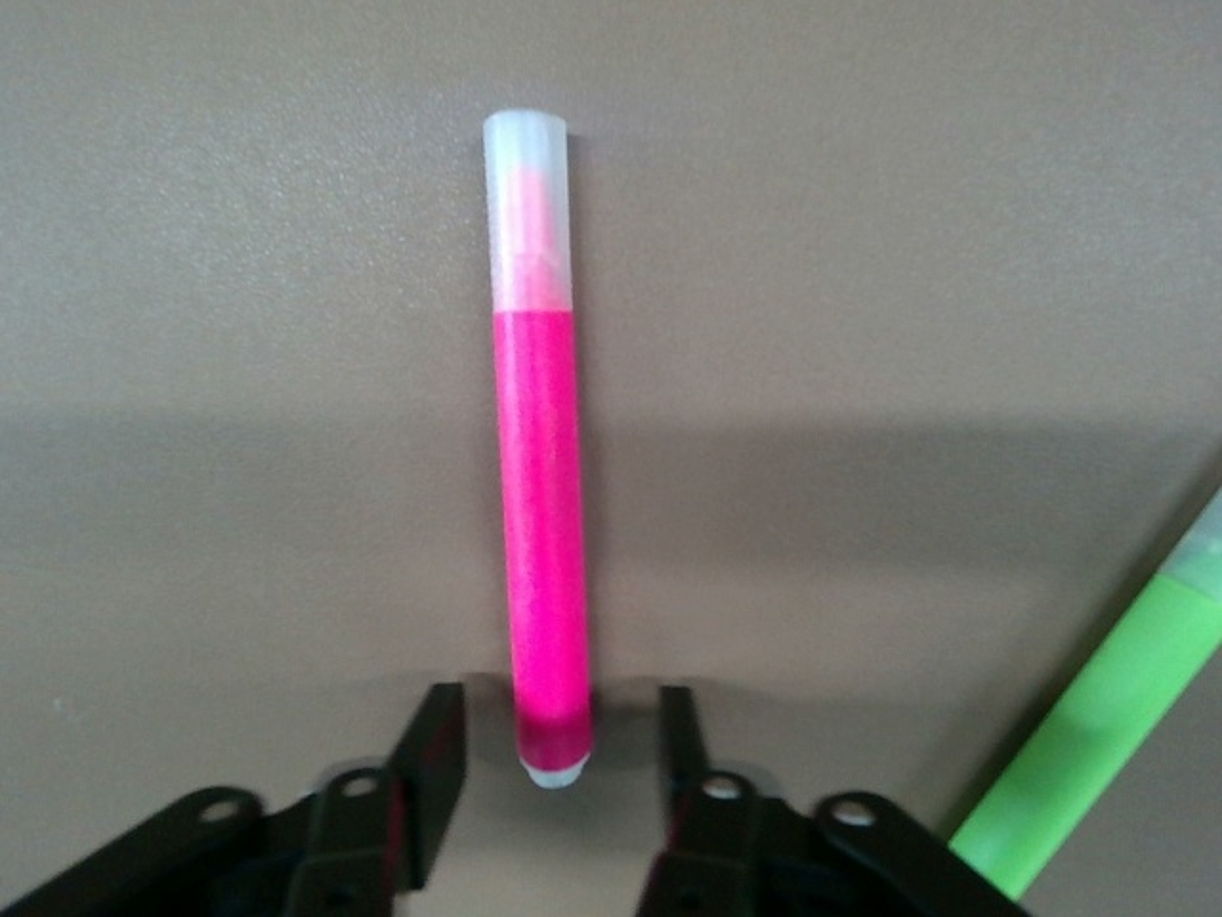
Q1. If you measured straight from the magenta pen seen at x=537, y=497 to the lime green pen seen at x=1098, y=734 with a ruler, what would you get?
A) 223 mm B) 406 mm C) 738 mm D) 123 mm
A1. D) 123 mm

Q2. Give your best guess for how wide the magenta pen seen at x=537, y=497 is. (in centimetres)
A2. 1.6 cm

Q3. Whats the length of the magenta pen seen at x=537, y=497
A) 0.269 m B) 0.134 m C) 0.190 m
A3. B) 0.134 m

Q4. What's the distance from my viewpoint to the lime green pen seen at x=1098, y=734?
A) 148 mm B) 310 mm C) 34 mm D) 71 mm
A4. A) 148 mm

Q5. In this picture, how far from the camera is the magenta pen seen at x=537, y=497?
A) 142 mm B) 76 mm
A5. A) 142 mm

